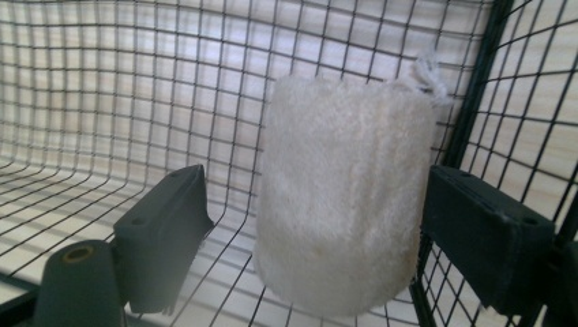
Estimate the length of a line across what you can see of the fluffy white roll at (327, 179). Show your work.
Real span ≈ 4.9 cm
Opposite edges: (261, 173), (426, 188)
Apparent span = √((426 - 261)² + (188 - 173)²) = 166 px
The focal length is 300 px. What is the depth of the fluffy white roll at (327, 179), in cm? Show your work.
Depth = focal length · real span / apparent span = 300 · 4.9 / 166 = 8.9 cm
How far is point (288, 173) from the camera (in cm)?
10.1
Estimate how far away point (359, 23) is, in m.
0.137
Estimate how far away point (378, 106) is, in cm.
8.8
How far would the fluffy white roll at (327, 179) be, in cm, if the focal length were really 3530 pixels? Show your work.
Depth = focal length · real span / apparent span = 3530 · 4.9 / 166 = 104.2 cm
